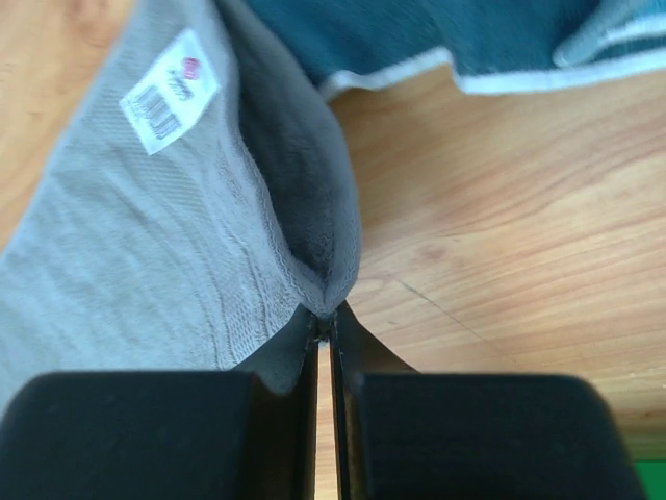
> depth from camera for the spot at 482,93
[cm] Number only.
15
> what depth is the spot at 219,169 at
[cm] Number only.
20
> So how far is the spot at 644,292 from the spot at 482,93? [cm] Number only.
11
> Compute the depth of the spot at 644,292 in camera coordinates. [cm] Number only.
17
> Depth-wise, which is further back, the spot at 579,125 or the spot at 133,249?
spot at 133,249
> Distance of the spot at 606,396 from the lens? [cm] Number only.
19
> The spot at 227,144 — depth? [cm] Number only.
18
